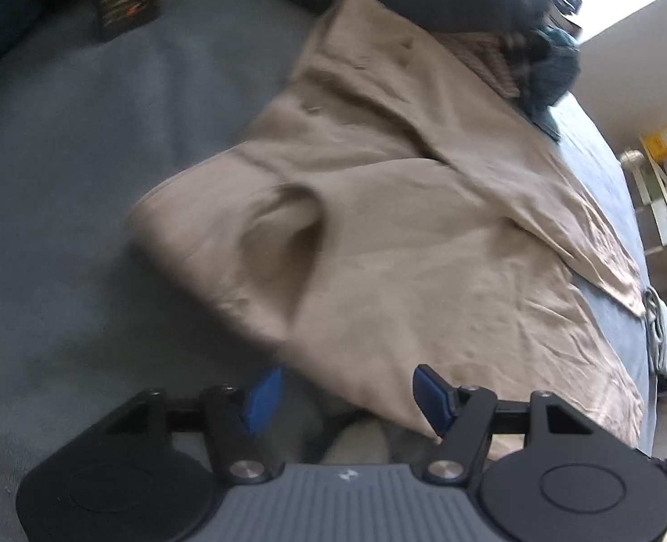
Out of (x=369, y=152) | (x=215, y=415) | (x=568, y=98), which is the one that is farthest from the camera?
(x=568, y=98)

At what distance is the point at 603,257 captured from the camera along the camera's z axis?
1.608 feet

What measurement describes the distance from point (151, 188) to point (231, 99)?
0.099 metres

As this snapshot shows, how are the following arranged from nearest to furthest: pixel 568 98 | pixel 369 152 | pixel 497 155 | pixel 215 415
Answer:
1. pixel 215 415
2. pixel 369 152
3. pixel 497 155
4. pixel 568 98

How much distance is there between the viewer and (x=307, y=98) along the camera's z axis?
0.853 ft

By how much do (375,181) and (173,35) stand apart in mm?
240

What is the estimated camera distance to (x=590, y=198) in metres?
0.522

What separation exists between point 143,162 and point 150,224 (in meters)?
0.056

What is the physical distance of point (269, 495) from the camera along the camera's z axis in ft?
0.166

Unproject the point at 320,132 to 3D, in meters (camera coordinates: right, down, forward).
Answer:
(-0.011, -0.112, 0.253)

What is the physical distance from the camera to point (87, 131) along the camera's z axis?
169 millimetres

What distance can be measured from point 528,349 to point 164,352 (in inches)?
12.57

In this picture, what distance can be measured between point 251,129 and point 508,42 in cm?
45.0

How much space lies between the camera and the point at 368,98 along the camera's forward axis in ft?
0.951

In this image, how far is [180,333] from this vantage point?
0.170m

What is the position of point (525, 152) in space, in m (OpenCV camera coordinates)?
(0.275, -0.176, 0.406)

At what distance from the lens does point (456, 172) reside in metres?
0.293

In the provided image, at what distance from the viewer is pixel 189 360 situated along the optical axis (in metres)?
0.168

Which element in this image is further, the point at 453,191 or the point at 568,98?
the point at 568,98

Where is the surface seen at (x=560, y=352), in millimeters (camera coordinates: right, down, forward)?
(264, 92, 316)

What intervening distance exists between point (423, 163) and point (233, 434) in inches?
10.36

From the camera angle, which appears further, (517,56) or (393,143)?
(517,56)
